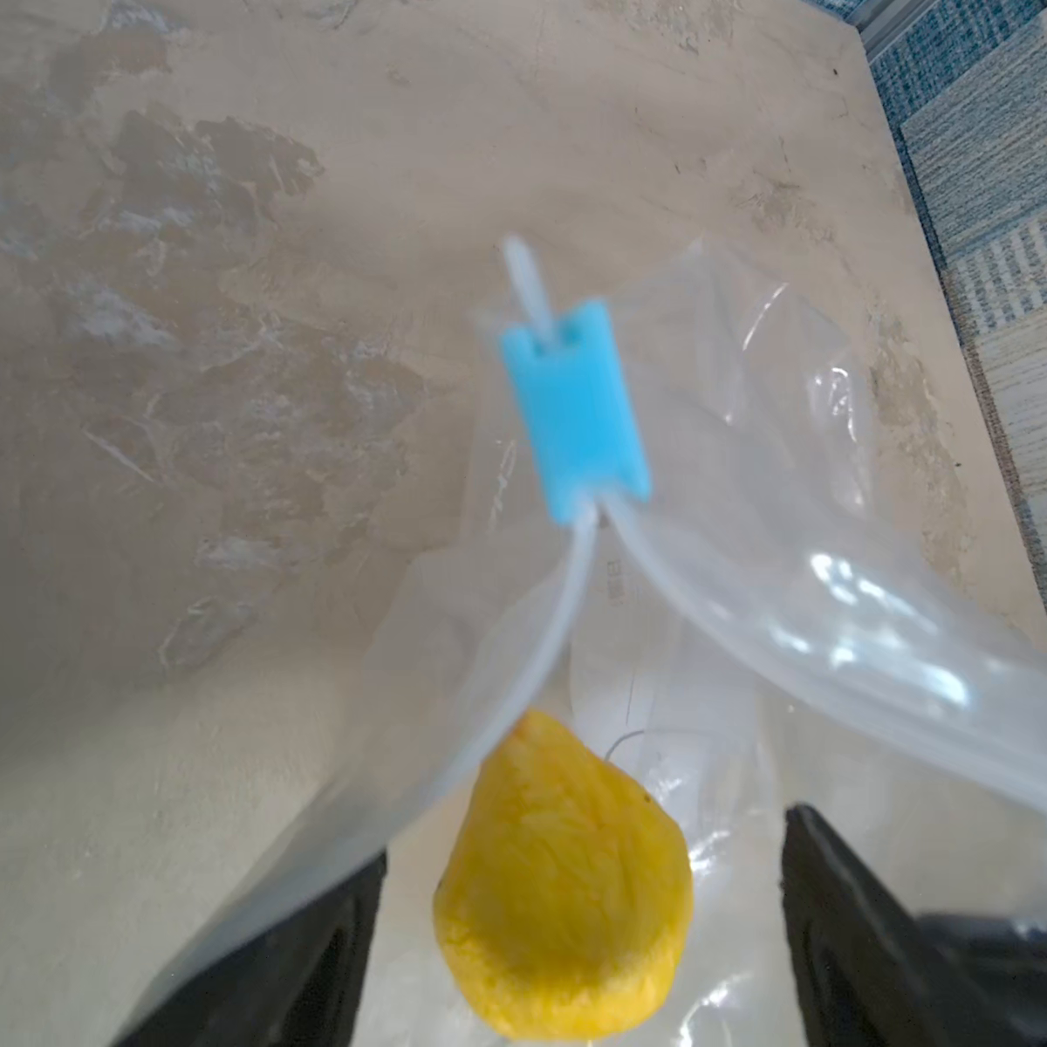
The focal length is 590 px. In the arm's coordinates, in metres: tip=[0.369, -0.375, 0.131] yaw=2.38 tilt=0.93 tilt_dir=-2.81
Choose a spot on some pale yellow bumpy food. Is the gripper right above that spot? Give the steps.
Pale yellow bumpy food: at (564, 885)
Spot straight below the gripper: (484, 815)
Gap right in the image ≈ 0.011 m
Gap up in the image ≈ -0.010 m
Image right, in the arm's axes = (cos(yaw), sin(yaw)) = (cos(2.38), sin(2.38)) = (-0.724, 0.690)
Image up, in the arm's axes = (-sin(yaw), cos(yaw)) = (-0.690, -0.724)
Move = gap right * image right + gap up * image up = 0.011 * (-0.724, 0.690) + (-0.010) * (-0.690, -0.724) = (-0.001, 0.015) m
Target = tip + move = (0.369, -0.375) + (-0.001, 0.015) = (0.368, -0.360) m
Distance to move = sqrt((-0.001)^2 + 0.015^2) = 0.015 m
Lined up (within 0.02 m)? 0.015 < 0.02, so yes
